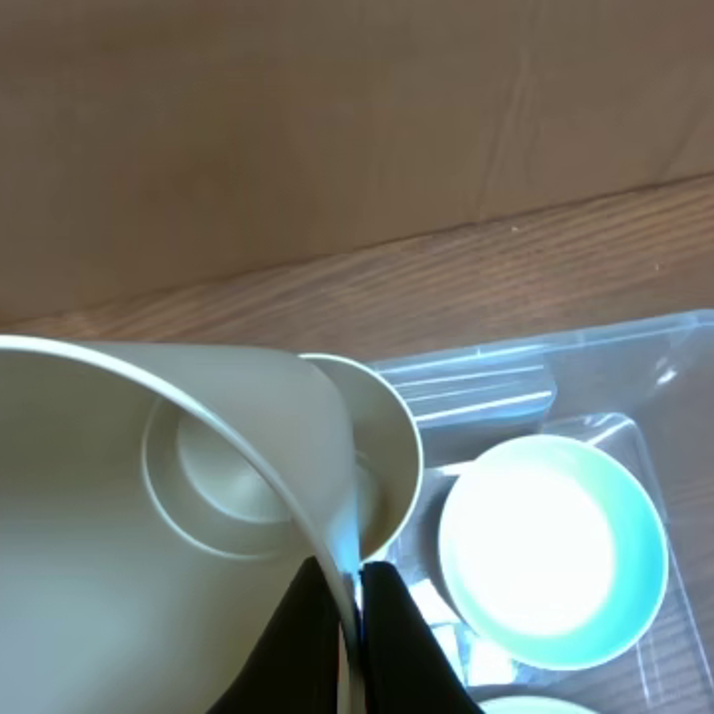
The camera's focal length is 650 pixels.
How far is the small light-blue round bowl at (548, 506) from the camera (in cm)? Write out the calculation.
Real size: about 12.1 cm
Edges: (476, 631), (632, 475)
Size in pixels = sqrt((632 - 476)^2 + (631 - 475)^2) = 221 px
Depth = focal length * real size / size in pixels = 650 * 12.1 / 221 = 35.6 cm
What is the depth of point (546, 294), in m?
0.47
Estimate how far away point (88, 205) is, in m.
0.37
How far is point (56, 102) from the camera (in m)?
0.29
